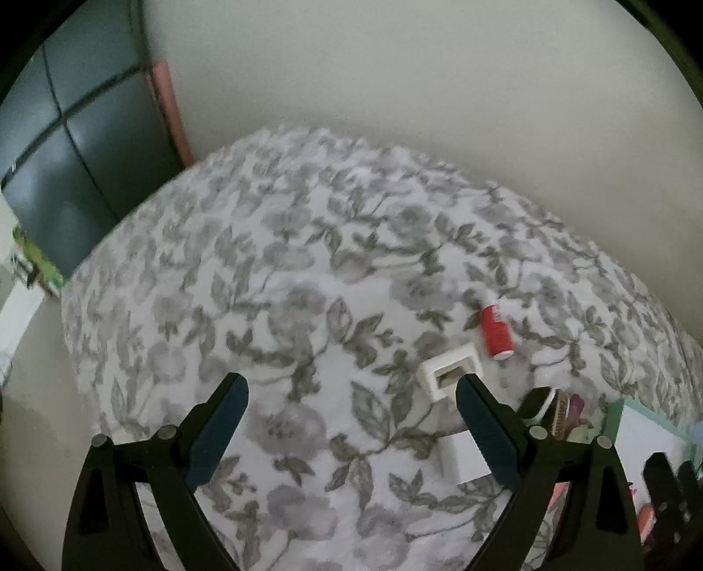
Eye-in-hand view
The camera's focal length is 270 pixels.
Which is further off, pixel (248, 128) or pixel (371, 121)?
=> pixel (248, 128)
Calculate the distance from pixel (211, 261) to pixel (248, 128). Use cm. A rough figure will do.
=> 69 centimetres
Can you tell how far pixel (413, 502) is from the camera? Use cm. A rough figure will do.
=> 17 centimetres
Need depth of pixel (302, 492) from the camera. Use cm. A rough figure will do.
=> 18 centimetres
